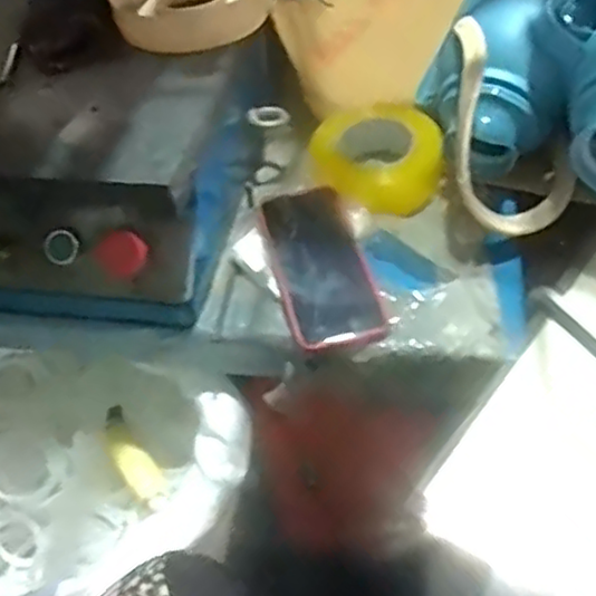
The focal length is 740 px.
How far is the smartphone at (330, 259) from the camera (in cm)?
67.0
